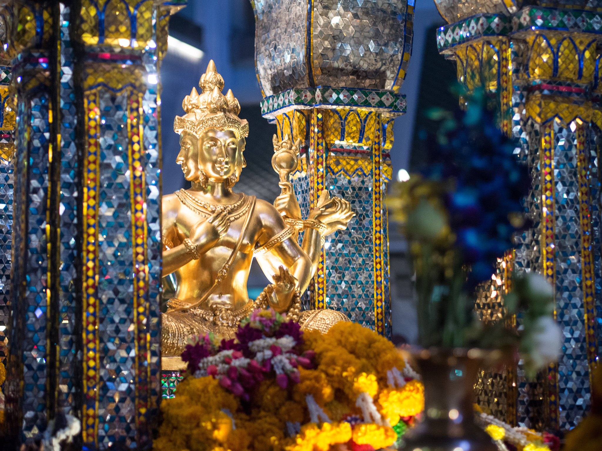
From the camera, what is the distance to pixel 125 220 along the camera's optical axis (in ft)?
22.4

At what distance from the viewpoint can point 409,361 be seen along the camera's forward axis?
270 inches

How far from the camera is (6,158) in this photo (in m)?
11.0

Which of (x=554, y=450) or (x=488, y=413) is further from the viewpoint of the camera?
(x=488, y=413)

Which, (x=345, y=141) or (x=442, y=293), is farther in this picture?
(x=345, y=141)

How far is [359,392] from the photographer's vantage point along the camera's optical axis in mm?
6855

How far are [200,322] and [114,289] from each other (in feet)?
9.69

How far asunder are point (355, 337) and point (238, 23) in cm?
957

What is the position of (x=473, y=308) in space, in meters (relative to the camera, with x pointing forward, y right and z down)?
(5.01, 0.56, 0.27)

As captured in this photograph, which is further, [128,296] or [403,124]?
[403,124]

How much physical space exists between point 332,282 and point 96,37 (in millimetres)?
4591

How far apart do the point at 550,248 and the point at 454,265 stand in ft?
13.1

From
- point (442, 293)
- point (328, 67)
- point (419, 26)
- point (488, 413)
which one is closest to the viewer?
point (442, 293)

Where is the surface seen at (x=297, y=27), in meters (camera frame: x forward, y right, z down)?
(11.07, -0.02, -1.43)

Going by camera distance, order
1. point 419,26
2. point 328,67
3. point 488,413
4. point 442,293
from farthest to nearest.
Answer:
point 419,26, point 328,67, point 488,413, point 442,293

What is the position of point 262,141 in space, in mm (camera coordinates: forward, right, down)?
(16141, -403, -882)

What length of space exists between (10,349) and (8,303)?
70cm

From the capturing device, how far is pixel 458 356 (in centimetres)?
490

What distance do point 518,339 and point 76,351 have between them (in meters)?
2.54

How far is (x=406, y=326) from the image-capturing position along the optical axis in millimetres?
14922

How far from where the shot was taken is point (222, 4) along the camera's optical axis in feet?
54.1

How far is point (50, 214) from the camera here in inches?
271

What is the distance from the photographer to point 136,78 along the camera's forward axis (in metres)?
6.99
